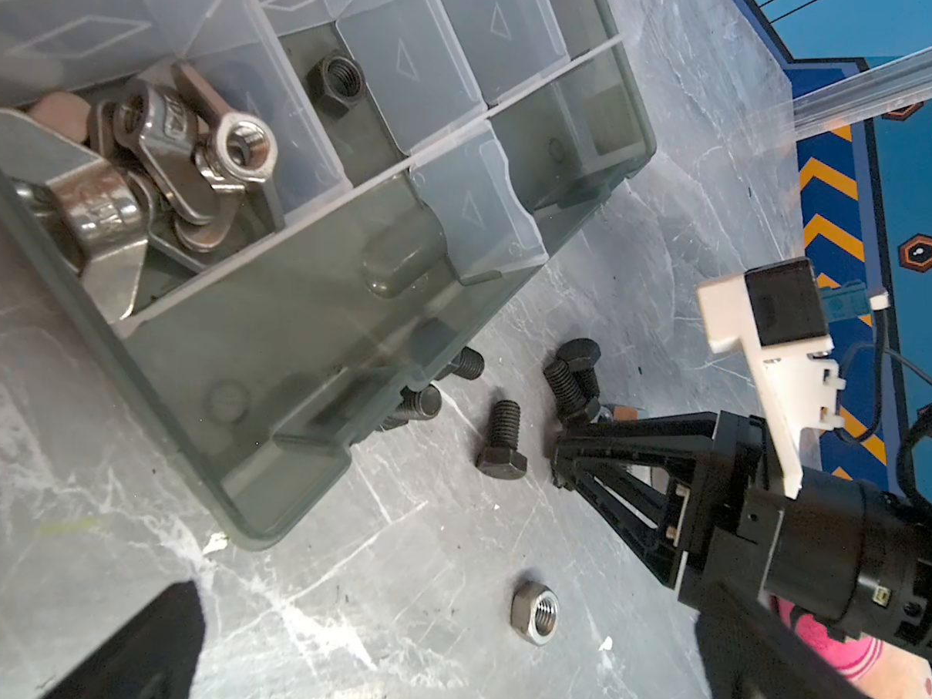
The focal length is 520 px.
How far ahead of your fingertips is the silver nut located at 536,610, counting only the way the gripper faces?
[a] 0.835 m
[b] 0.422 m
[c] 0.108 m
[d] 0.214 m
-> [c] 0.108 m
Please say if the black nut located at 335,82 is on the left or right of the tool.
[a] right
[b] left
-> [b] left
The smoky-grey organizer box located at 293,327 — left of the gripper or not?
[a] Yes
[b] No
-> [a] Yes
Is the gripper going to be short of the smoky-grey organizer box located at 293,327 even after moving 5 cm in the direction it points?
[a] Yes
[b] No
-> [a] Yes
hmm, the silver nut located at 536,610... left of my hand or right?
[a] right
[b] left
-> [a] right
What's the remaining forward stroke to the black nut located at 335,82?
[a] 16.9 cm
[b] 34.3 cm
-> [a] 16.9 cm
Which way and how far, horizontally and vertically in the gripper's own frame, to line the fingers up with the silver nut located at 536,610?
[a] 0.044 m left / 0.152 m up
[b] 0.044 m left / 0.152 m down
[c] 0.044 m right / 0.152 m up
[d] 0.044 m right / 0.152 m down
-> [d] 0.044 m right / 0.152 m down
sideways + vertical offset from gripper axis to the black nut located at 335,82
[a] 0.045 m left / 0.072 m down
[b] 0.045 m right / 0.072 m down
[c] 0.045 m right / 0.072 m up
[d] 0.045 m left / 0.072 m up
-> [d] 0.045 m left / 0.072 m up
